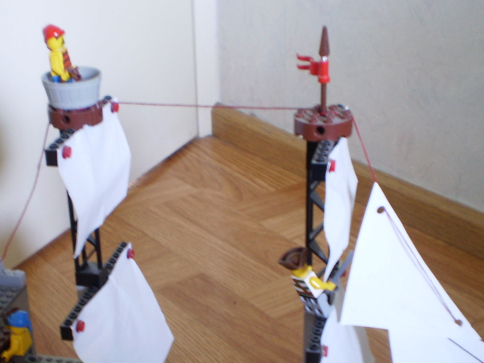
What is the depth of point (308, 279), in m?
0.485
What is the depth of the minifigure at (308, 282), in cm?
49.4
